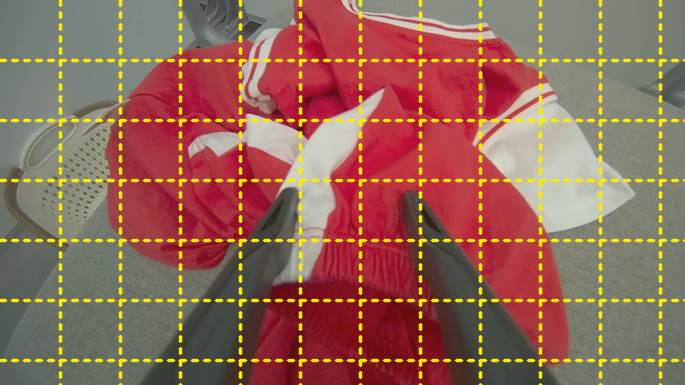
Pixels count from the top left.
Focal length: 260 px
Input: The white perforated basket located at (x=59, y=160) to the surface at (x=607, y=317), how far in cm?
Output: 65.8 centimetres
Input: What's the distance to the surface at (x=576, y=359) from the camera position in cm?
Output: 13.3 centimetres
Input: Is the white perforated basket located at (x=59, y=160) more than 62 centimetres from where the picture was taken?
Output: no
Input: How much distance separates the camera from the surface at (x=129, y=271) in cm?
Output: 14.3 centimetres
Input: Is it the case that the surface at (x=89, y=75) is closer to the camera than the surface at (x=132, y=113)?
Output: no
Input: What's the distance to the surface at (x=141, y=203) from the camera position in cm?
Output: 14.6 centimetres
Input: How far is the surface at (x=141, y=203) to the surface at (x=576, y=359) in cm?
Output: 25.6 centimetres
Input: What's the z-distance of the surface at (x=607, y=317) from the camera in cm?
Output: 14.1 centimetres
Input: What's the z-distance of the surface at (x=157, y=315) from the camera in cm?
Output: 13.3 centimetres
